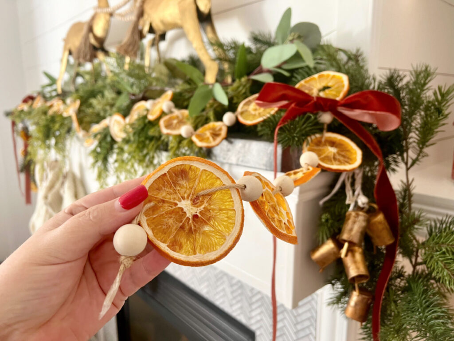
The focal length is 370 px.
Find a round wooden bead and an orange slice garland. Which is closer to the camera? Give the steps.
Round wooden bead: at (130, 240), depth ≈ 22.0 cm
Orange slice garland: at (191, 212), depth ≈ 25.3 cm
Comparison: 22.0 < 25.3
Answer: round wooden bead
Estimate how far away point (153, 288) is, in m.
0.817
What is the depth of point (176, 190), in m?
0.251
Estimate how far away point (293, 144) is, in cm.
38.8
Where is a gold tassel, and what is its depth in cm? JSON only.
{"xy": [132, 37], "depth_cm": 71.8}
